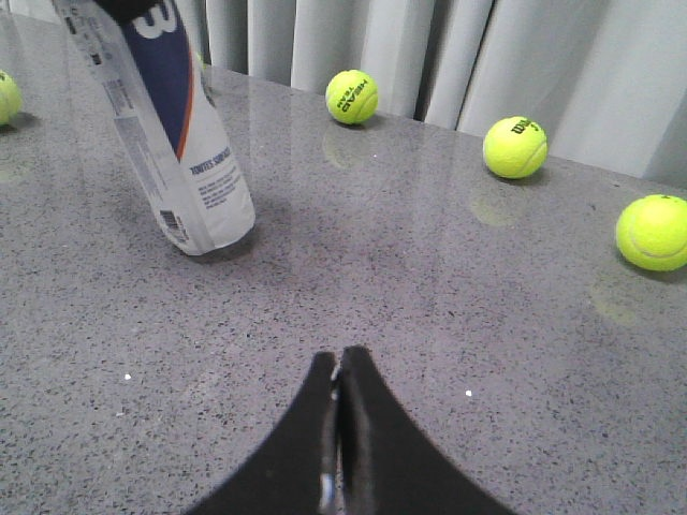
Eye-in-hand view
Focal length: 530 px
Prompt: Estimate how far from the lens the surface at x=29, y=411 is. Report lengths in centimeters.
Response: 29.6

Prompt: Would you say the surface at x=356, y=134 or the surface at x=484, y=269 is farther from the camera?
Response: surface at x=356, y=134

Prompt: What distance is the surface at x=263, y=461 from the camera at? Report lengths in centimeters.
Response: 7.2

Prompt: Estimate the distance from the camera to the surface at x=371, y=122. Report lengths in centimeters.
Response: 69.3

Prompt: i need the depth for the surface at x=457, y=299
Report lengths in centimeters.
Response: 41.7

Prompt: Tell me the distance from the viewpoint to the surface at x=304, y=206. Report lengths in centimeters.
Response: 50.7

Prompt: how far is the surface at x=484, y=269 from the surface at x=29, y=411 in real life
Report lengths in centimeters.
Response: 34.3

